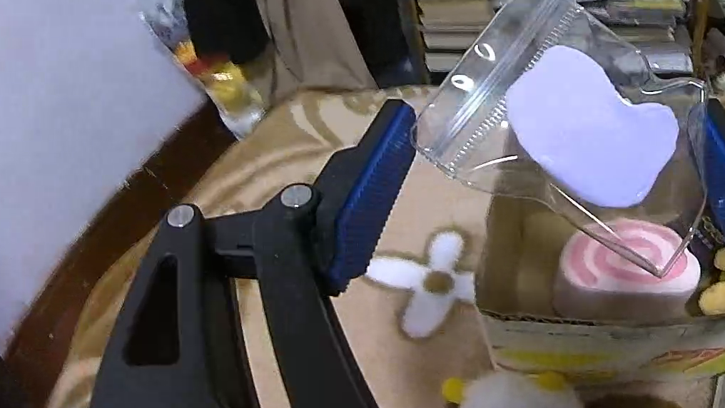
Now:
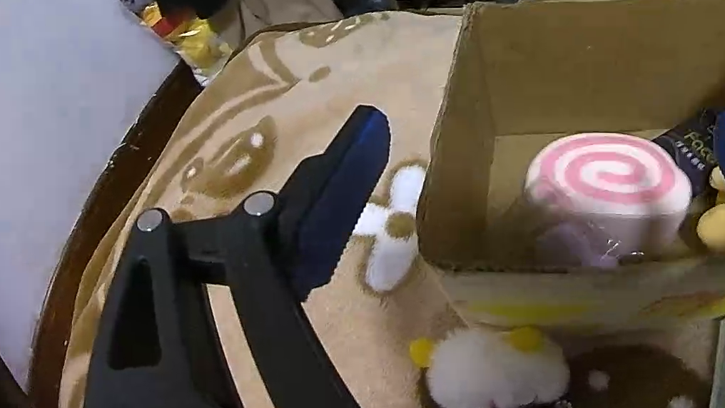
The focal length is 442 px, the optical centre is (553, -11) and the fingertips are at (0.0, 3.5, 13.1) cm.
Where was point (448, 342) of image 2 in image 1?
[478, 382]
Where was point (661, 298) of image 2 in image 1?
[669, 351]
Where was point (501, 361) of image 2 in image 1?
[526, 398]
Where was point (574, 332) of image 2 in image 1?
[590, 379]
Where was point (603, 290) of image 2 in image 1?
[619, 341]
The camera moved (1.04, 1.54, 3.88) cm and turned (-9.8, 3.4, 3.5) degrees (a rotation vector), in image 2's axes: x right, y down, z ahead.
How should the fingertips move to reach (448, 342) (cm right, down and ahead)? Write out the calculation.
Match in image 1: (478, 382)
Lens distortion: too large to triangulate
Depth by eye ≈ 13.8 cm
Right of the camera ≈ -4.4 cm
Down from the camera ≈ 15.0 cm
From the fingertips = (right, down, depth) - fingertips = (-4.4, 15.0, 13.8) - (0.0, 3.5, 13.1) = (-4.4, 11.5, 0.7) cm
Between the fingers? no
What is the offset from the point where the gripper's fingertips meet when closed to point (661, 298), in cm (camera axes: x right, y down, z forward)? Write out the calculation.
Match in image 1: (669, 351)
Lens distortion: too large to triangulate
Depth by eye ≈ 12.9 cm
Right of the camera ≈ 4.0 cm
Down from the camera ≈ 11.3 cm
From the fingertips = (right, down, depth) - fingertips = (4.0, 11.3, 12.9) - (0.0, 3.5, 13.1) = (4.0, 7.8, -0.2) cm
Between the fingers? no
